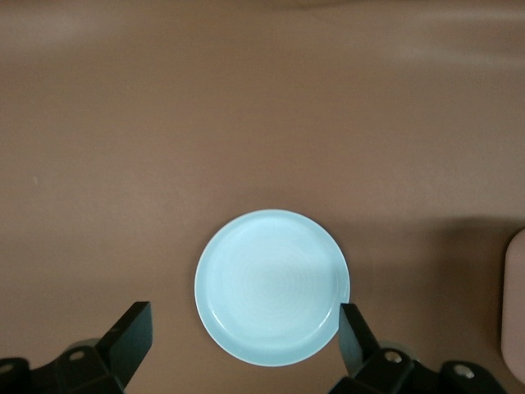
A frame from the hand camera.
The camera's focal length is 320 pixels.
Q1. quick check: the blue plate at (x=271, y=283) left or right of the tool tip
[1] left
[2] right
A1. 2

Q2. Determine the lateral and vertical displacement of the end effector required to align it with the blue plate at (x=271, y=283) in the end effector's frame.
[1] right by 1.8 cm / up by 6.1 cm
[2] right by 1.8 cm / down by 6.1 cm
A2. 2

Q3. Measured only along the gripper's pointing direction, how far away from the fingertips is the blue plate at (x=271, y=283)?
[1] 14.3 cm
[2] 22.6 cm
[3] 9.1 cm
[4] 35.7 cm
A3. 2

